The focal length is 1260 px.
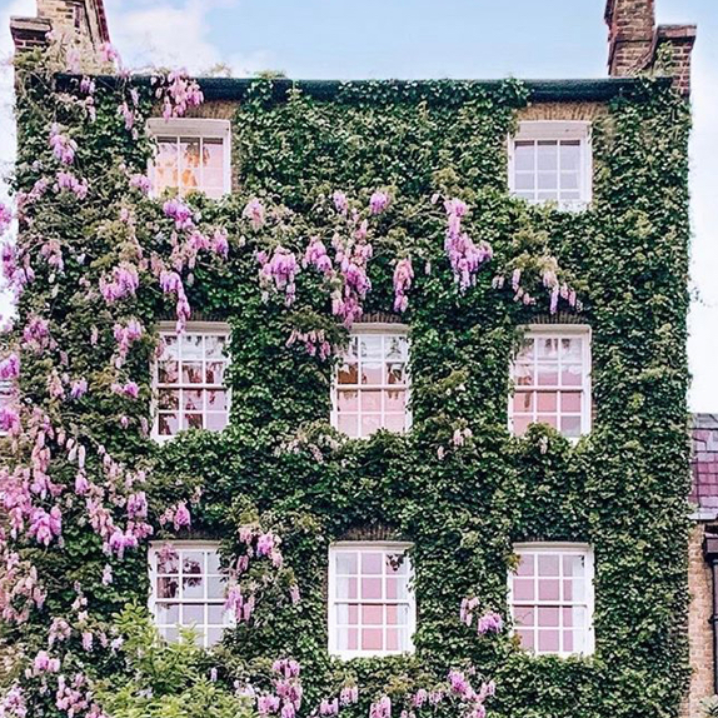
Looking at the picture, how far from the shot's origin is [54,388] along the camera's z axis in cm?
1497

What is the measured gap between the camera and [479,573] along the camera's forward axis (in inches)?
589

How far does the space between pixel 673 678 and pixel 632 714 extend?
26.0 inches

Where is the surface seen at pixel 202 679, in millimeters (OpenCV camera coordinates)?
(-1730, 3536, 13821)

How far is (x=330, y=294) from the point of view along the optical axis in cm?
1540

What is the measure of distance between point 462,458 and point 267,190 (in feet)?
13.5

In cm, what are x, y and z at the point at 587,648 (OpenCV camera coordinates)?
(274, 348, 1509)

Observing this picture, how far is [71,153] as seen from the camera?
1544cm

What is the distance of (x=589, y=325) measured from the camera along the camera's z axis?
51.3 ft

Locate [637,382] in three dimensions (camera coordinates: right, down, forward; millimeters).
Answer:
(3385, 282, 15327)

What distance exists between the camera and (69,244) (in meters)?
15.4

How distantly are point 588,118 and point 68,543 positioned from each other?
8313 millimetres

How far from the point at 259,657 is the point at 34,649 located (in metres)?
2.62

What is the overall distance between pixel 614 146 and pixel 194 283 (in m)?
5.51

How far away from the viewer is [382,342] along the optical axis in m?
15.8

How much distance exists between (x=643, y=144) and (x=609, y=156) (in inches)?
17.4

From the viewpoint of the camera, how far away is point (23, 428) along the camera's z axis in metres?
15.1

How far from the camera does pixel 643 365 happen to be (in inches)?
607
